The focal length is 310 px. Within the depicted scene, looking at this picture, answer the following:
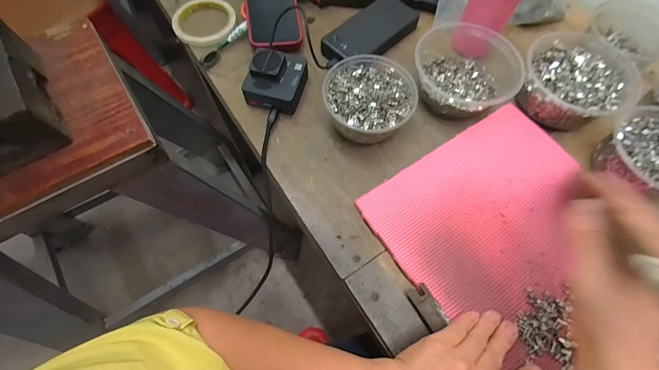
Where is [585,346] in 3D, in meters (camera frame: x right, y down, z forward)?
(0.182, 0.115, 0.217)

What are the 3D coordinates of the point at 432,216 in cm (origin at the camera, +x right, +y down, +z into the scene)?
(12.1, 3.6, 35.7)

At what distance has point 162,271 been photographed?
41.68 inches

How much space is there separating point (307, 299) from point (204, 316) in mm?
733

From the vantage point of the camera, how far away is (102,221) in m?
1.04

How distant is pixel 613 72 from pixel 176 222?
1.15 m

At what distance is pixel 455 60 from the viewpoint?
1.470 feet

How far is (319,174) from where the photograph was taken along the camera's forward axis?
0.39 meters

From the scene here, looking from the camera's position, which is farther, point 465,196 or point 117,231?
point 117,231

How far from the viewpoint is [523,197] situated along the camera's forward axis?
1.211ft

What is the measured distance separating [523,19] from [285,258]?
0.90 meters

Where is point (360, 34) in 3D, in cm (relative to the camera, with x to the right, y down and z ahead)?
(4.7, -22.5, 45.7)

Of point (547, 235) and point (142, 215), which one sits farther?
point (142, 215)

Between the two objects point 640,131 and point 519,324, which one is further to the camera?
point 640,131

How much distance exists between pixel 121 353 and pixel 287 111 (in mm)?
316

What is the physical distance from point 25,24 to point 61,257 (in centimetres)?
72.9

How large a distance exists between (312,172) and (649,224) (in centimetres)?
32.5

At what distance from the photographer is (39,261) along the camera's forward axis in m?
0.92

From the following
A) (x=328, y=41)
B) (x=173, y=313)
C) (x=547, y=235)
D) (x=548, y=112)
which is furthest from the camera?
(x=328, y=41)

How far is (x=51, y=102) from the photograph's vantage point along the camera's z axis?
452 millimetres

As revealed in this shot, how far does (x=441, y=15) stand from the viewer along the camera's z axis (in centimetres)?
48.4

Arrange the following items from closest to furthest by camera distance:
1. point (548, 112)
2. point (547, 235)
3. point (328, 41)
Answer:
point (547, 235)
point (548, 112)
point (328, 41)

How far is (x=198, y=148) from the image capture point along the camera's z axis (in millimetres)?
1007
